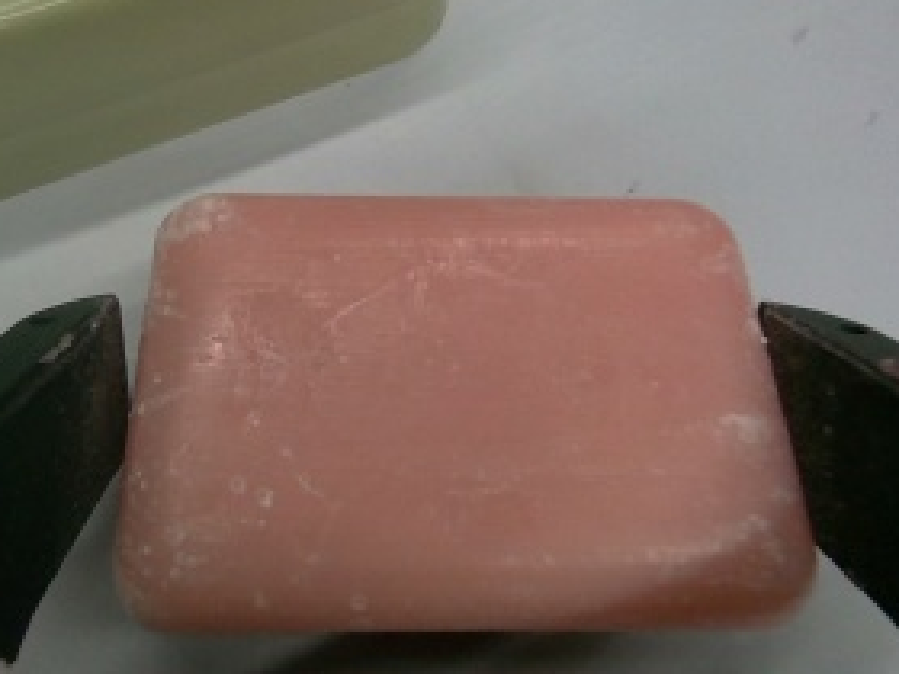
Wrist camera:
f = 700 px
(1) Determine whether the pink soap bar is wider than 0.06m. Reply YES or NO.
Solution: NO
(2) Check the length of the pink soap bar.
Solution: 0.068m
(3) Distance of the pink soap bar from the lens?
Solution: 0.071m
